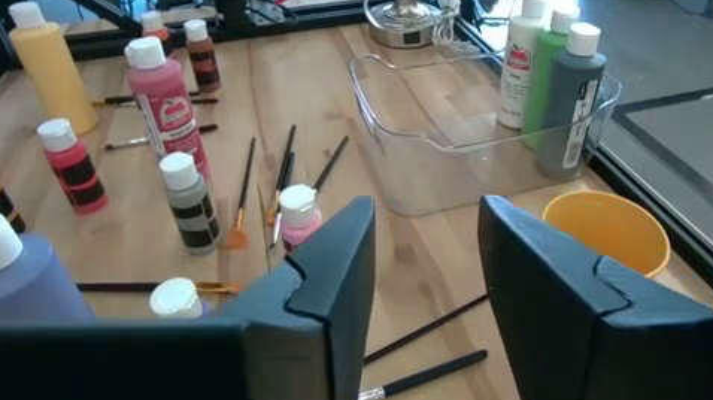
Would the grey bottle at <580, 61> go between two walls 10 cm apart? Yes.
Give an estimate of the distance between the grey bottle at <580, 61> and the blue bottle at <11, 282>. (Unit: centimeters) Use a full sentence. The grey bottle at <580, 61> and the blue bottle at <11, 282> sit about 45.2 cm from each other.
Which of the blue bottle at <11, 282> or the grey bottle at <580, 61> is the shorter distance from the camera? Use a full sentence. Of the blue bottle at <11, 282> and the grey bottle at <580, 61>, the lower depth value goes to the blue bottle.
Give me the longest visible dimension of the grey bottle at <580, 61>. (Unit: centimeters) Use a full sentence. At full length, the grey bottle at <580, 61> measures close to 16.3 cm.
